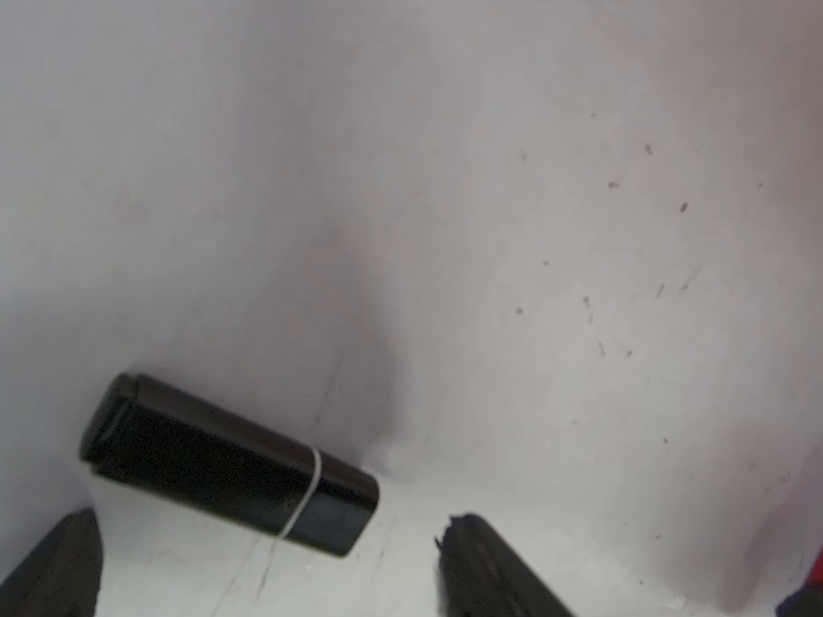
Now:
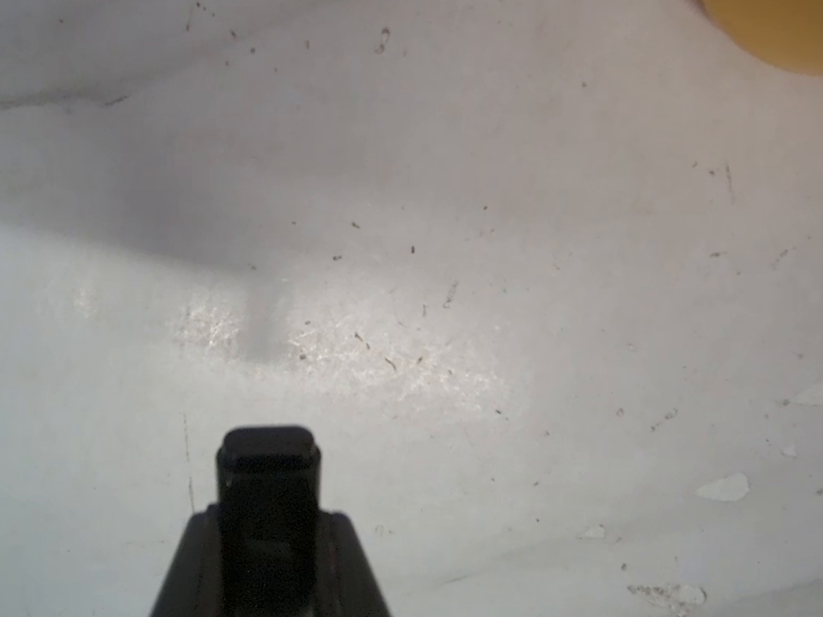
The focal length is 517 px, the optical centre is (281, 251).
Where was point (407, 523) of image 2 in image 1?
hidden
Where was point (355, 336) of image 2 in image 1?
[584, 296]
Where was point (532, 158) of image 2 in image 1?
[817, 143]
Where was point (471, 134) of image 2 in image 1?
[787, 87]
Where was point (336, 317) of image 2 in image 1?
[577, 262]
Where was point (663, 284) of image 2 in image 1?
out of view
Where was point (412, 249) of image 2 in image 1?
[683, 203]
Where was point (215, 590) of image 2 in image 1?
on the gripper
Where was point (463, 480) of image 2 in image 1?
[602, 516]
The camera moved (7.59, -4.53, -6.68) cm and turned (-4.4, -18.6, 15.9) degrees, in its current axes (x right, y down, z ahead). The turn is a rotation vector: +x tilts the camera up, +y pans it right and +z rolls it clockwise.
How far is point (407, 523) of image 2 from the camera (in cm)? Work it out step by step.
In image 1: hidden, so can't triangulate
Depth by eye ≈ 17.3 cm
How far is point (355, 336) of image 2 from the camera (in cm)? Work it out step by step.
In image 1: (584, 296)
Lens distortion: small
With the camera's turn undone = (584, 296) rotated by (4.4, 18.6, -15.9) degrees = (869, 124)
Parallax in x = 869 - 355 = 514 px
Pixels from centre = 869 - 281 = 588 px
Depth = (focal length · move right - pixels from centre · move ahead) / parallax = (517 · 7.59 - 588 · (-6.68)) / 514 = (3924.03 - (-3927.84)) / 514 = 7851.87 / 514 = 15.3 cm
